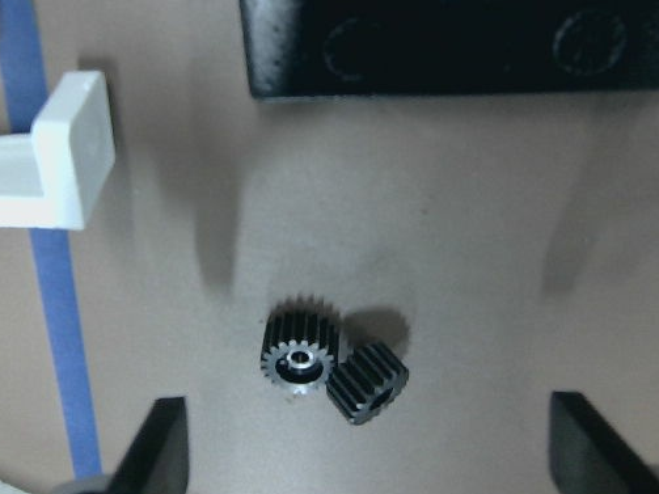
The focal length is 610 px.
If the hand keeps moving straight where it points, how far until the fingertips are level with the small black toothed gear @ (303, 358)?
0.9 centimetres
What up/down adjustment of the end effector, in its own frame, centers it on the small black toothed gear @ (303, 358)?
1.0 centimetres up
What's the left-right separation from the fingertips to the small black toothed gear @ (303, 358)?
1.7 centimetres to the left
